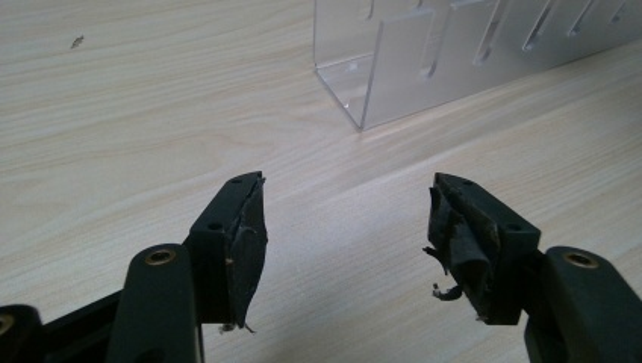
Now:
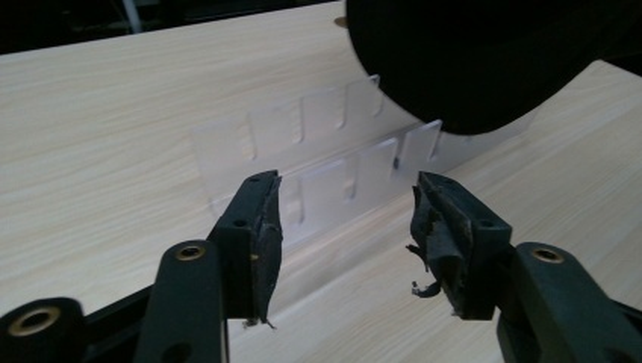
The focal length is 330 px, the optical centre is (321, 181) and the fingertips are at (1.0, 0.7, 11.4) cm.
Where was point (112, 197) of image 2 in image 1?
[212, 57]
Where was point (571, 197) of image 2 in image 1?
out of view
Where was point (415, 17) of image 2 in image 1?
out of view
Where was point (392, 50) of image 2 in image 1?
out of view
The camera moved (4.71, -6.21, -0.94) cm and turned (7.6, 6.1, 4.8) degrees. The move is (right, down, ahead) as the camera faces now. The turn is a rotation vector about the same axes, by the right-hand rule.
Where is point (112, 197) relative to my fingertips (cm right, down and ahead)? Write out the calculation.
In image 1: (212, 57)
Lens distortion: small
Corrected for the turn = (212, 57) rotated by (-7.6, -6.1, -4.8) degrees = (168, 112)
Disparity in y = 112 - 197 = -85 px
Pixels from centre = 112 - 181 = -69 px
Depth = (focal length * move down - pixels from centre * move ahead) / disparity = (330 * (-6.21) - (-69) * (-0.94)) / (-85) = (-2049.3 - 64.86) / (-85) = -2114.16 / (-85) = 24.9 cm
Right of the camera = (x - centre x) * depth / focal length = (112 - 321) * 24.9 / 330 = -15.8 cm
Down from the camera = (y - centre y) * depth / focal length = (197 - 181) * 24.9 / 330 = 1.2 cm
Offset = (right, down, depth) - fingertips = (-15.8, 1.2, 24.9) - (1.0, 0.7, 11.4) = (-16.8, 0.5, 13.5) cm
Would the fingertips close on that exact spot? no
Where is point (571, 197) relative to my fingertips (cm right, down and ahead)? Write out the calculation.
In image 1: out of view, so can't triangulate
Depth by eye ~ 27.3 cm
Right of the camera ~ 21.0 cm
Down from the camera ~ 1.3 cm
Offset = (right, down, depth) - fingertips = (21.0, 1.3, 27.3) - (1.0, 0.7, 11.4) = (20.0, 0.6, 15.9) cm
Would the fingertips close on that exact spot? no
